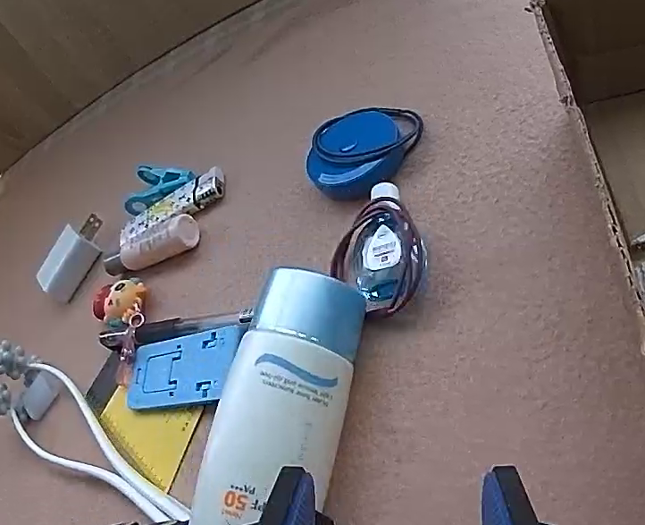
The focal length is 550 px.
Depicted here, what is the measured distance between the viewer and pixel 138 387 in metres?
0.276

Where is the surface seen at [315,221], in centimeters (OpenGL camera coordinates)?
(-0.3, 2.0, -27.1)

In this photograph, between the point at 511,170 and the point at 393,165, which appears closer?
the point at 511,170

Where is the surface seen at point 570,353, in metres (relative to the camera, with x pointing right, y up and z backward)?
(0.087, -0.031, -0.178)

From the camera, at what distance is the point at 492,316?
0.657 feet

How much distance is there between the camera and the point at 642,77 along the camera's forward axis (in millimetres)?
200

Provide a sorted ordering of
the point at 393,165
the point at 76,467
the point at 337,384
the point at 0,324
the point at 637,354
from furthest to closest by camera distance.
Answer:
the point at 0,324 → the point at 76,467 → the point at 393,165 → the point at 337,384 → the point at 637,354

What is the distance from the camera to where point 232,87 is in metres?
0.379

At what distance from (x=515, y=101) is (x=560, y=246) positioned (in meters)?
0.084

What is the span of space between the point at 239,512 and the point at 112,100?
44.6cm

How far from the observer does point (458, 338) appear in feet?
0.667

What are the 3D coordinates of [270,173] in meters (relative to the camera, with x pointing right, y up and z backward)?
(-0.030, 0.050, -0.308)

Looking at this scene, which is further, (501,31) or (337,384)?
(501,31)

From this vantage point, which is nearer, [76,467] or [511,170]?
[511,170]

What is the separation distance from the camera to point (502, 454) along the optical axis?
0.569 ft

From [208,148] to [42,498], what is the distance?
24.7cm

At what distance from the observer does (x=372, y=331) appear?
0.736 feet

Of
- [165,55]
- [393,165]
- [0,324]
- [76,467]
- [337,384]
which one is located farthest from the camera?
[165,55]

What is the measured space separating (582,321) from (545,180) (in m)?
0.066

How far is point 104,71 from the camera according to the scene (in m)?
0.501

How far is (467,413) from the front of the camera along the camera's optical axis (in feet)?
0.614

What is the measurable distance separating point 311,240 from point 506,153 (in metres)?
0.100

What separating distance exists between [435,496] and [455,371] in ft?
0.154
